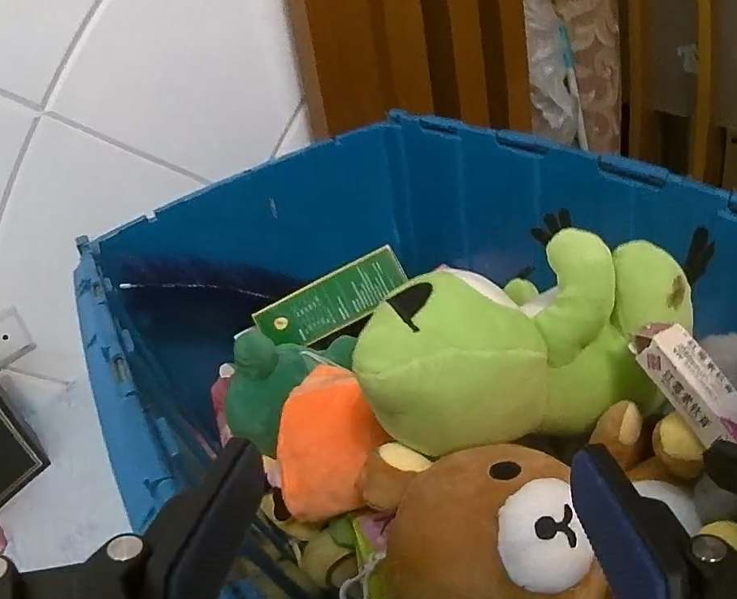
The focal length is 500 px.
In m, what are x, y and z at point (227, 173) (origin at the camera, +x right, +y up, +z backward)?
(-0.250, 0.220, -0.837)

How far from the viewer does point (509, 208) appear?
0.47 meters

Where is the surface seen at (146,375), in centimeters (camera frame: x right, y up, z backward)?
(-13.4, -4.5, -27.8)

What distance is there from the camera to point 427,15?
2.549 ft

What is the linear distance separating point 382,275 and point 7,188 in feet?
2.00

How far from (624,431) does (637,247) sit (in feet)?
0.32

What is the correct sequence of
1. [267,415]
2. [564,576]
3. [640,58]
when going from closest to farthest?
[564,576]
[267,415]
[640,58]

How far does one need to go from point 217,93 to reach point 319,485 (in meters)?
0.68

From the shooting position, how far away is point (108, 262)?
448 mm

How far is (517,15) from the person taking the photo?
0.88 meters

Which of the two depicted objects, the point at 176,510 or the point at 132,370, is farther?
the point at 132,370

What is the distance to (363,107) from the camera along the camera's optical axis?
0.81 metres

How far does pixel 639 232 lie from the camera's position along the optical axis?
35.8 cm

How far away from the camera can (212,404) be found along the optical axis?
0.56m

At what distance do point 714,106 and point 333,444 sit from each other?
128.6 centimetres

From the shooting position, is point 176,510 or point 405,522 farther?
point 405,522

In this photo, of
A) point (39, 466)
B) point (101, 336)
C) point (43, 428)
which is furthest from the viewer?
point (43, 428)

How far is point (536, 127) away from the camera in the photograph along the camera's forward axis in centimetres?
102.4

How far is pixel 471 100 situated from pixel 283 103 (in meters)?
0.36

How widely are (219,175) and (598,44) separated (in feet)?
2.94

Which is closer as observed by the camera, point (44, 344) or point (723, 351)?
point (723, 351)

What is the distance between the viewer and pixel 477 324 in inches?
8.91

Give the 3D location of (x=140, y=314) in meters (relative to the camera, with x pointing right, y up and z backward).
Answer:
(-0.233, -0.013, -0.474)
